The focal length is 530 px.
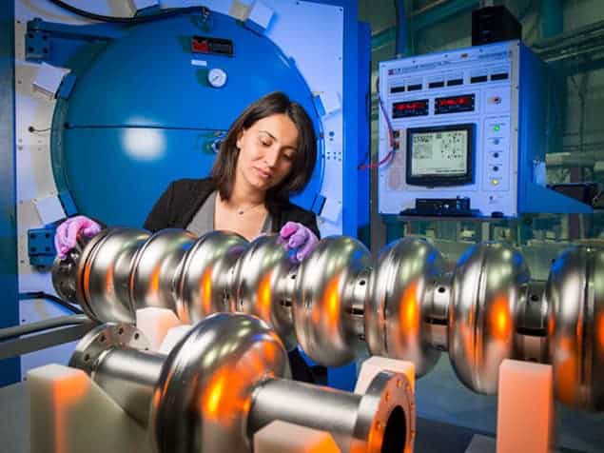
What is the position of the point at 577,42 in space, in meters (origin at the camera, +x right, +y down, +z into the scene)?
(1.63, -1.09, 3.17)

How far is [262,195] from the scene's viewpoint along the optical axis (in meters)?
1.81

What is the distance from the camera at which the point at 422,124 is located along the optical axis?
278cm

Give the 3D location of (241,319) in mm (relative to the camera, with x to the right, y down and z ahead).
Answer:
(-52, 80, 461)

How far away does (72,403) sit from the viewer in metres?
0.52

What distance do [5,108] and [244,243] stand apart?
1.36 metres

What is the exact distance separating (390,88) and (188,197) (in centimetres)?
153

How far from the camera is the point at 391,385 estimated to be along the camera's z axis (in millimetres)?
392

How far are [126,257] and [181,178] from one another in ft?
3.89

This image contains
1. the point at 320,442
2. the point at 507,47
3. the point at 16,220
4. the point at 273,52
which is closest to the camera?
the point at 320,442

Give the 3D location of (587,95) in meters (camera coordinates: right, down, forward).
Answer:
(1.74, -0.80, 3.25)

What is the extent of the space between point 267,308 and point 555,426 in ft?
1.13

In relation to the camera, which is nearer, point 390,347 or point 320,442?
point 320,442

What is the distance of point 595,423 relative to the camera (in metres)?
2.28

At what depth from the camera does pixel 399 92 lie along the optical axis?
285 cm

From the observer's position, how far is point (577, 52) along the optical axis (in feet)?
10.6

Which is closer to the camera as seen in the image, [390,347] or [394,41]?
[390,347]

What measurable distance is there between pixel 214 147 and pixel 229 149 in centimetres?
14

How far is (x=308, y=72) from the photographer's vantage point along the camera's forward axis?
223cm

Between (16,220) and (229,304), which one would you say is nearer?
(229,304)

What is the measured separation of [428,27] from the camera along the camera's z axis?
4.33 meters

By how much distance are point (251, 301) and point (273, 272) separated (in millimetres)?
45

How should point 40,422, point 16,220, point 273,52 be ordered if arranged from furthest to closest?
point 273,52, point 16,220, point 40,422
